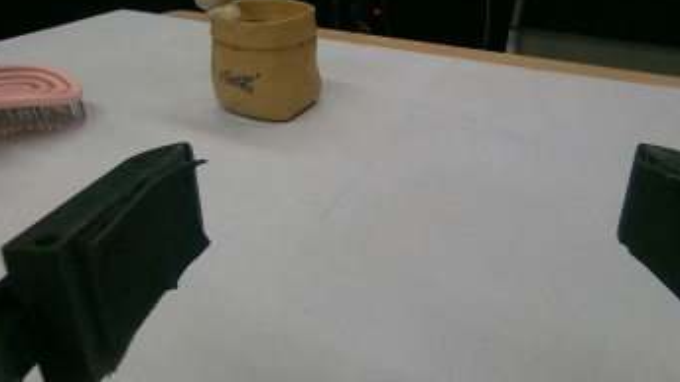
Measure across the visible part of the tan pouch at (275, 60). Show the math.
Actual size ≈ 7.7 cm
Opposite edges: (211, 60), (316, 60)
Size in pixels = 316 - 211 = 105 px
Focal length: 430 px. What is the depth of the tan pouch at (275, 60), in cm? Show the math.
Depth = focal length × actual size / size in pixels = 430 × 7.7 / 105 = 31.5 cm
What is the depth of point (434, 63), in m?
0.440
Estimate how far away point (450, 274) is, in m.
0.199
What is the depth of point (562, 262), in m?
0.205
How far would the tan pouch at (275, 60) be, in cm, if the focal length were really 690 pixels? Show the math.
Depth = focal length × actual size / size in pixels = 690 × 7.7 / 105 = 50.6 cm
